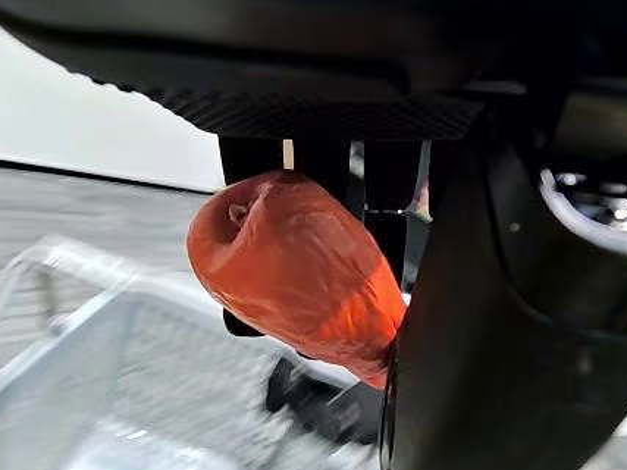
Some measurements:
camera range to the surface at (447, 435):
2.7 inches
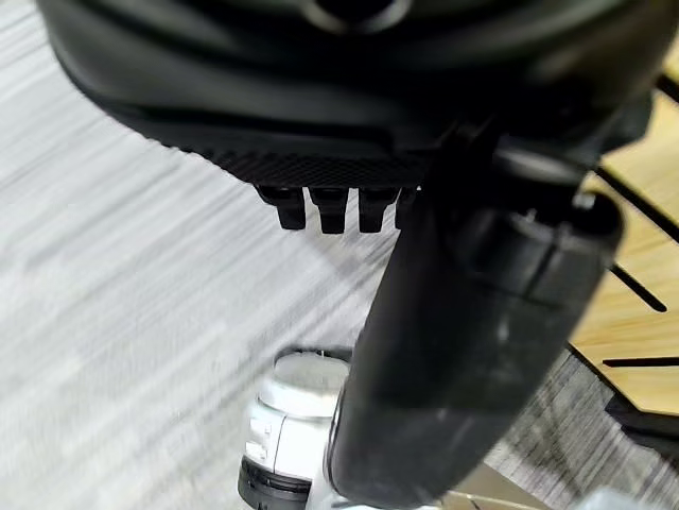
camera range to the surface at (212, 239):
26.1 inches
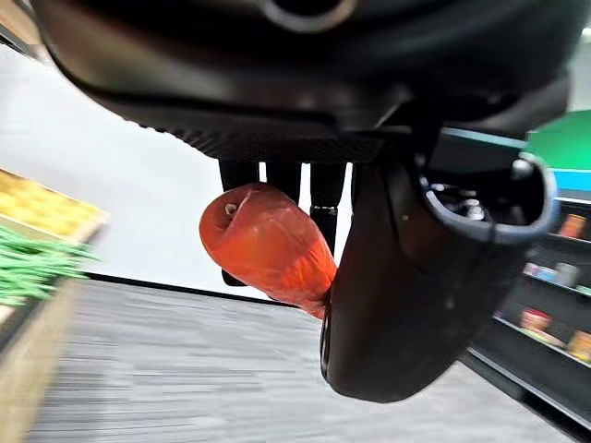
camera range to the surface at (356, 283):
2.6 inches
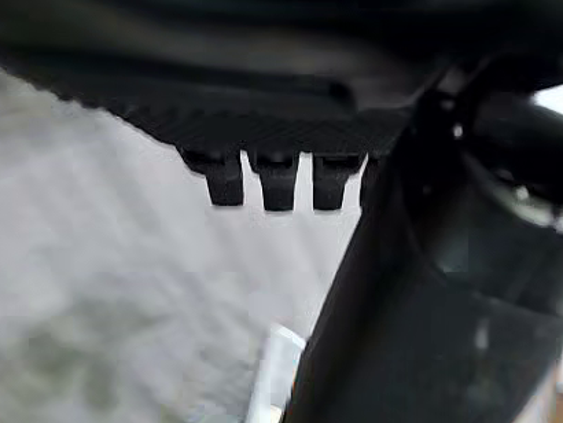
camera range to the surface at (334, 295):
2.7 inches
